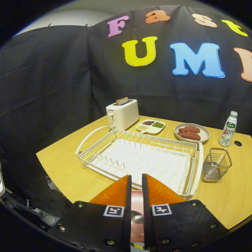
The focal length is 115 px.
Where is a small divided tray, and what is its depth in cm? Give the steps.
Location: (150, 126)
Edge pixels: (137, 125), (163, 128)
Apparent size = √((163 − 137)² + (128 − 125)²) = 26 px
Actual size ≈ 16.8 cm
Depth = focal length × actual size / apparent size = 115 × 16.8 / 26 = 74.3 cm
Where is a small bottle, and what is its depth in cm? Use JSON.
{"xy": [228, 128], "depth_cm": 40.6}
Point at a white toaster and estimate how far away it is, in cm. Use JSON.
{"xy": [122, 113], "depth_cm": 63.7}
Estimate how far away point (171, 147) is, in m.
0.482
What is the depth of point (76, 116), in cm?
103.5
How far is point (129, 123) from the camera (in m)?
0.726
